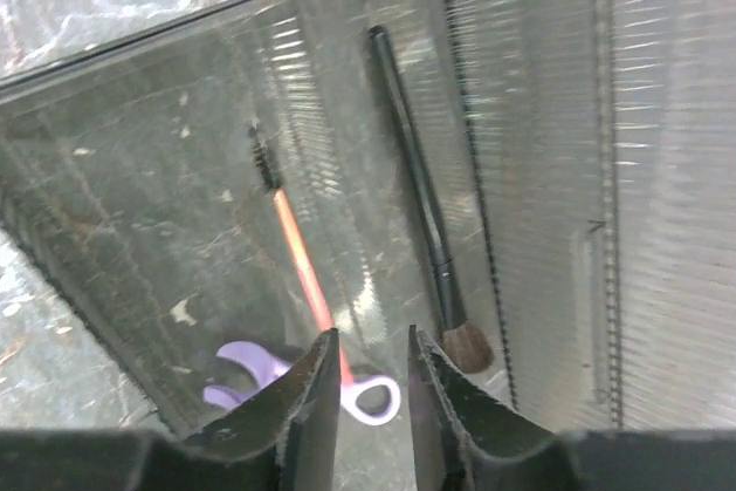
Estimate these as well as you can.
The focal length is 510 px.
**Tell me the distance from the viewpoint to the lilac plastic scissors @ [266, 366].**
20.5 centimeters

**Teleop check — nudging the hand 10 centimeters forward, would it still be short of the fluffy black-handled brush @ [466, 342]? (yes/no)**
no

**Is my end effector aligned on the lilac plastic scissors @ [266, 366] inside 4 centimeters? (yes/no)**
no

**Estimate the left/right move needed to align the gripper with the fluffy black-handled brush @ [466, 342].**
4.7 centimeters to the right

